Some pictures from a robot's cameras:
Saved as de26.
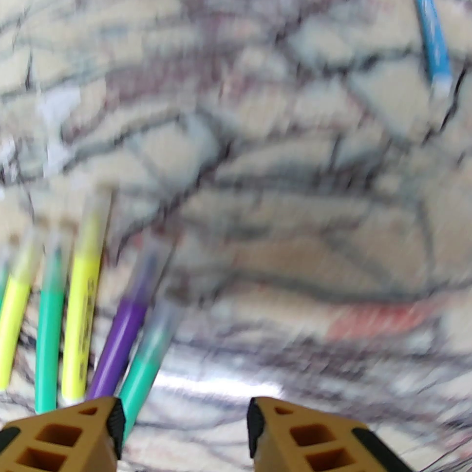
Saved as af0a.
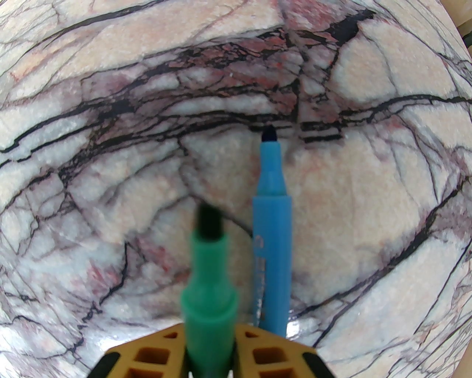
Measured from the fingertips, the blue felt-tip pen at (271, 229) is 40 millimetres away.
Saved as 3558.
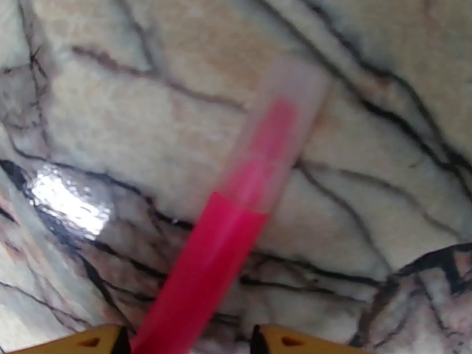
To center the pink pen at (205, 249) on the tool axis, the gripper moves 1 millimetre to the right and 18 millimetres up.
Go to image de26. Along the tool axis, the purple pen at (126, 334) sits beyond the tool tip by 66 millimetres.
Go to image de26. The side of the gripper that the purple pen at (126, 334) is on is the left.
